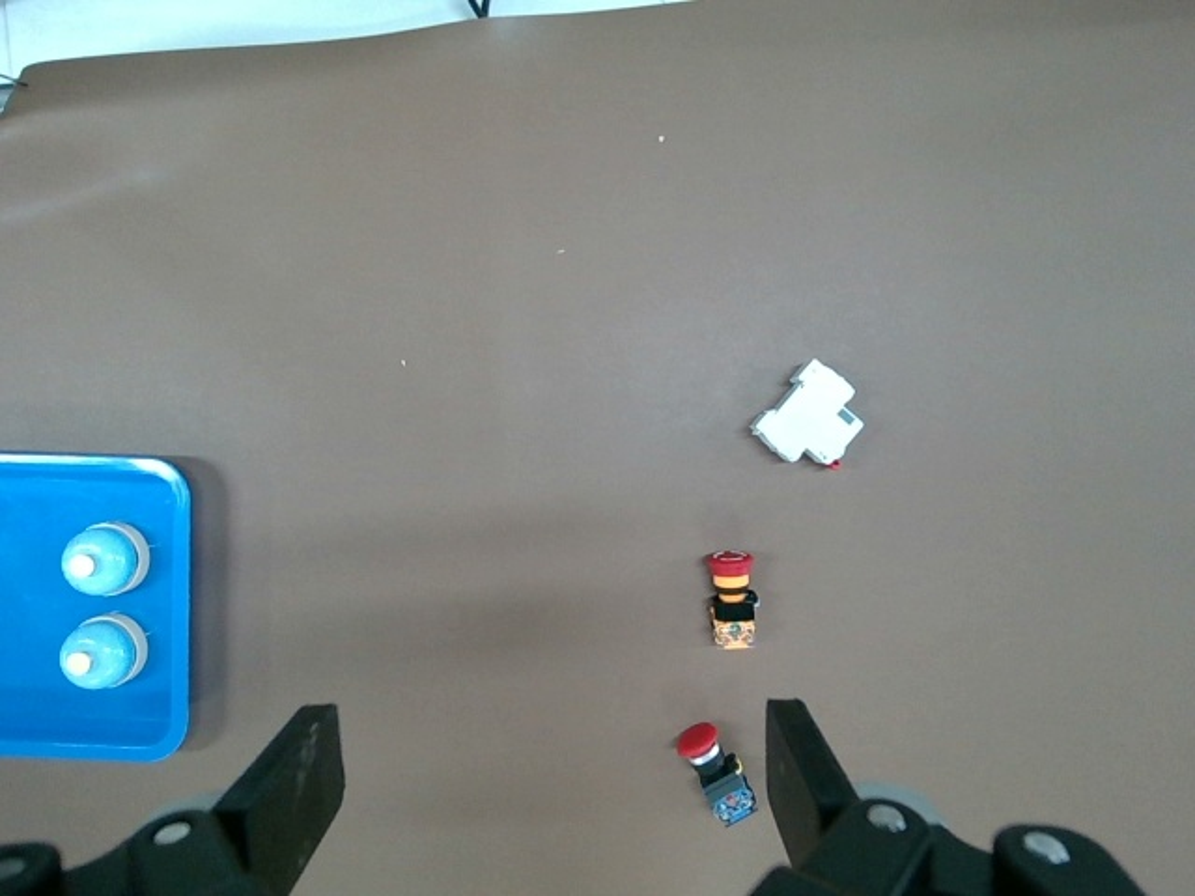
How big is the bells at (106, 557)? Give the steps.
Physical span ≈ 6.2 cm
Edge pixels: (106, 523), (106, 596)
Apparent span = 596 − 523 = 73 px
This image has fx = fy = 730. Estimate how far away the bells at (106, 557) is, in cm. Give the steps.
Depth = focal length × physical span / apparent span = 730 × 6.2 / 73 = 62.0 cm
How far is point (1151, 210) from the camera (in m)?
0.60
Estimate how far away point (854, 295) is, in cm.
61.4
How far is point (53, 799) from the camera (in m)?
0.66
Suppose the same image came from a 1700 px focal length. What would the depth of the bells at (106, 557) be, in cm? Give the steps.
Depth = focal length × physical span / apparent span = 1700 × 6.2 / 73 = 144.4 cm
